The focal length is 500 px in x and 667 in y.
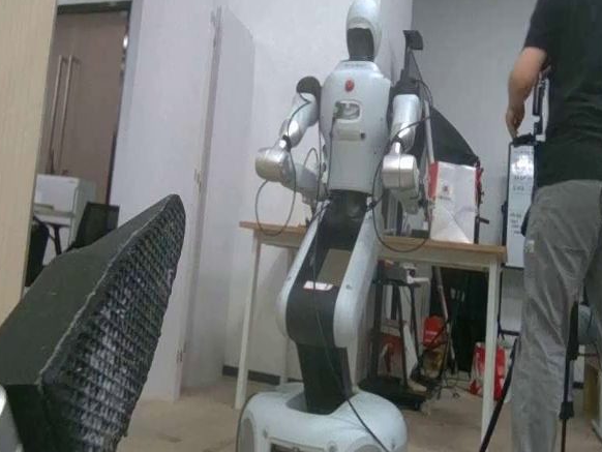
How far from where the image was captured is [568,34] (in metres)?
1.477

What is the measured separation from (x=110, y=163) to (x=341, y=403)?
404.6 centimetres

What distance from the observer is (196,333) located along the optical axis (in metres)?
2.810

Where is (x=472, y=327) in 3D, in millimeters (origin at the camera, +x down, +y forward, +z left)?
(626, 4030, -1412)

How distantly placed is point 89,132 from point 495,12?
13.178 feet

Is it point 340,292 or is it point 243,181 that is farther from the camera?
point 243,181

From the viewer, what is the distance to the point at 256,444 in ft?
5.079

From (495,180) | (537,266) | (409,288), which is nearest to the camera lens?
(537,266)

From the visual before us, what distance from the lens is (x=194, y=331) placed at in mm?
2793

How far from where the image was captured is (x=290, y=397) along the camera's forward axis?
1643 mm

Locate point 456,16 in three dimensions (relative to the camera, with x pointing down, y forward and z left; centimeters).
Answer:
(-149.9, 460.2, -149.0)

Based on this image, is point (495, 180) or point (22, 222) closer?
point (22, 222)

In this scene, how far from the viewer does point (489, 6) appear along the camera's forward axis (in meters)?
4.489

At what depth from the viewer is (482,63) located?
175.98 inches

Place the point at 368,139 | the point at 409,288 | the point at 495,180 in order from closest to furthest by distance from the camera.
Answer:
the point at 368,139
the point at 409,288
the point at 495,180

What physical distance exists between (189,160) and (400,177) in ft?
4.458

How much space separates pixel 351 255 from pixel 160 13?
164.8 cm

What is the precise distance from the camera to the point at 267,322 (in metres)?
2.920

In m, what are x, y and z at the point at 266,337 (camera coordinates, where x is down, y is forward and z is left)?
(0.475, 2.914, 0.184)

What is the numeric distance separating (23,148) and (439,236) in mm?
1489

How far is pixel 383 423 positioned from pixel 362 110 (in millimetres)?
805

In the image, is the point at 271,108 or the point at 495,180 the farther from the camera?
the point at 495,180

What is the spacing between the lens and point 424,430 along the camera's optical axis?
2.333 metres
